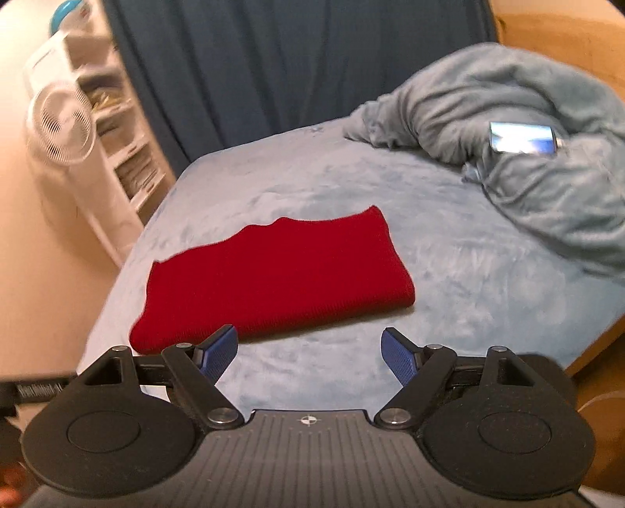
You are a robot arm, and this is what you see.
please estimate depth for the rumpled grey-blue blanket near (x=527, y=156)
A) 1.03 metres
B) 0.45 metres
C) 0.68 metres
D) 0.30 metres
B) 0.45 metres
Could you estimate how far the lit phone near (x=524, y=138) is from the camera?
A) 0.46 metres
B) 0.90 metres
A) 0.46 metres
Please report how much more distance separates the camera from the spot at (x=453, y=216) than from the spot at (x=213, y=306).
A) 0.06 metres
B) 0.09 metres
B) 0.09 metres
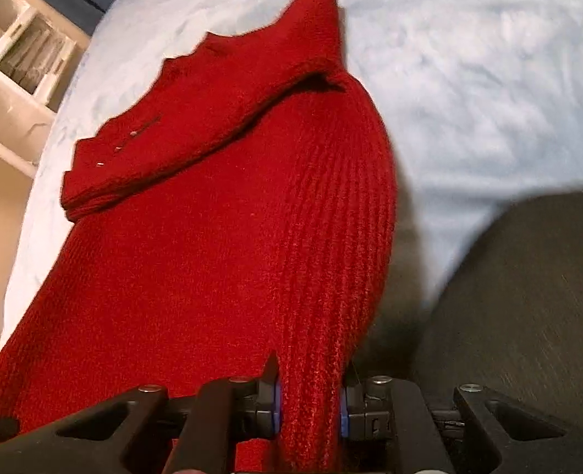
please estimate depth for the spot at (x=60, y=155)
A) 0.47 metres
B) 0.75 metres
B) 0.75 metres
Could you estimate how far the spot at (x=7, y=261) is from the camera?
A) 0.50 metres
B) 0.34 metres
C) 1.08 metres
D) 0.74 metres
C) 1.08 metres
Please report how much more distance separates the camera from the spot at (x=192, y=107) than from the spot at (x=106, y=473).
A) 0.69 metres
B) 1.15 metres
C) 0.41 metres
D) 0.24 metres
C) 0.41 metres
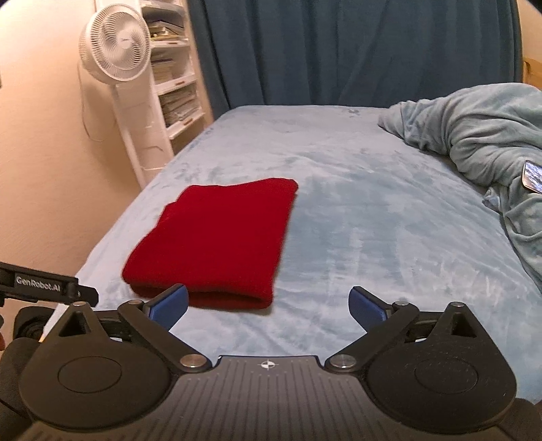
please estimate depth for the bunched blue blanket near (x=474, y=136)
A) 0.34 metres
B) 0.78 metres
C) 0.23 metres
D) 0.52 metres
D) 0.52 metres
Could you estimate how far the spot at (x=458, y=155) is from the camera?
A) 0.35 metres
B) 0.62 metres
B) 0.62 metres
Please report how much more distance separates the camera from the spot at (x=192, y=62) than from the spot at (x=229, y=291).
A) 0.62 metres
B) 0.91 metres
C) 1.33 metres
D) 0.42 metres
B) 0.91 metres
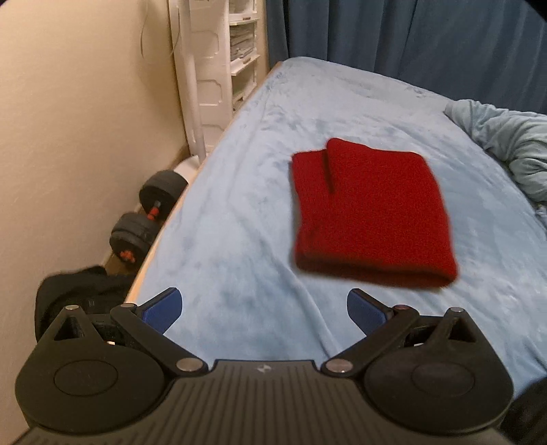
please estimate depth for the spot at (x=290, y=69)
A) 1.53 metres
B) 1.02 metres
B) 1.02 metres
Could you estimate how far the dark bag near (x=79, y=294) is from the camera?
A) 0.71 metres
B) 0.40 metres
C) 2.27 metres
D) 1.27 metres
B) 0.40 metres
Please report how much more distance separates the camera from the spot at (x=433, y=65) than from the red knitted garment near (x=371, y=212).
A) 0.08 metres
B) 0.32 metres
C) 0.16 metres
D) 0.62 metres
D) 0.62 metres
